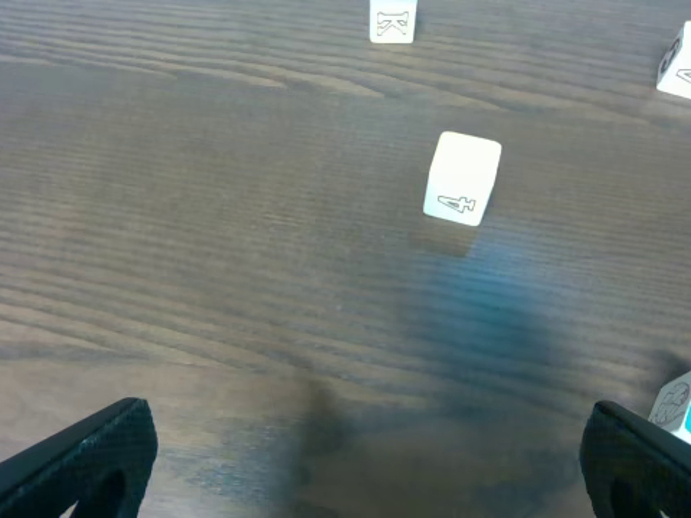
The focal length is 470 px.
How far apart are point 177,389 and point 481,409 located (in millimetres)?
124

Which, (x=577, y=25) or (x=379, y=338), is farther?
(x=577, y=25)

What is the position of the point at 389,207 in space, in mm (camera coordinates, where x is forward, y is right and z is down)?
(239, 23, -26)

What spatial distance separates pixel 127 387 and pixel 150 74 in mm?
204

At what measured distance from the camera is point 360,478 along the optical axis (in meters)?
0.174

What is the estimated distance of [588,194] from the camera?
0.790 feet

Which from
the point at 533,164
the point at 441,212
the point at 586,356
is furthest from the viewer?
the point at 533,164

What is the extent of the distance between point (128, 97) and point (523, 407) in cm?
27.9

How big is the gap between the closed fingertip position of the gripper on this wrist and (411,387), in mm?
100

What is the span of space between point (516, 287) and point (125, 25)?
1.030 feet

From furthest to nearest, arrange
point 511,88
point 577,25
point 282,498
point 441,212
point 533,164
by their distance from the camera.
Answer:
point 577,25 → point 511,88 → point 533,164 → point 441,212 → point 282,498

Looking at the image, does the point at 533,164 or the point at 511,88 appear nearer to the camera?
the point at 533,164

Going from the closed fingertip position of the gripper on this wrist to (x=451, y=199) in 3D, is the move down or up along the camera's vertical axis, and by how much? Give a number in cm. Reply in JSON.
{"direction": "up", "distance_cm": 6.2}

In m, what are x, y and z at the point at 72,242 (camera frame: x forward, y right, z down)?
(0.234, -0.134, -0.008)

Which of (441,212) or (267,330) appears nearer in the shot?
(267,330)

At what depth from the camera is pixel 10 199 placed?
25.0 cm

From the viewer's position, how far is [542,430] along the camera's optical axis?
0.180m

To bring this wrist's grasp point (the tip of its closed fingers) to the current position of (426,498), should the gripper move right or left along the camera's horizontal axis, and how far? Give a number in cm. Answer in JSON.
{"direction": "right", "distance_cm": 2.7}

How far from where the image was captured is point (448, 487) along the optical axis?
0.560 ft

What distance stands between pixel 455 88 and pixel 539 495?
0.227 meters

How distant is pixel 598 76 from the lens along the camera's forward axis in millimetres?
292

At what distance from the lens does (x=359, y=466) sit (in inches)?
6.92

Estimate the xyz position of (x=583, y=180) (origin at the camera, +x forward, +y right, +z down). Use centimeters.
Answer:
(24.6, 12.9, -4.2)

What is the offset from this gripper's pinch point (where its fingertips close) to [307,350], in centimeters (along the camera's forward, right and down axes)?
(10.5, -1.9, 0.5)

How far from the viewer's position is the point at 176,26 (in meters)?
0.328

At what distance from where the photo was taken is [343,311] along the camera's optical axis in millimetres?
209

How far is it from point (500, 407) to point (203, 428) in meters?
0.118
